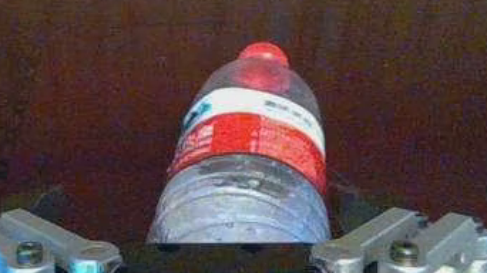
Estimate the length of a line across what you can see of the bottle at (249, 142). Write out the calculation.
Real size ≈ 6.2 cm
Opposite edges: (178, 142), (323, 142)
Size in pixels = 323 − 178 = 145 px
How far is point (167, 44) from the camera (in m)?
0.436
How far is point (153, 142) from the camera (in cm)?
32.8
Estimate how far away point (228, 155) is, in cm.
21.4
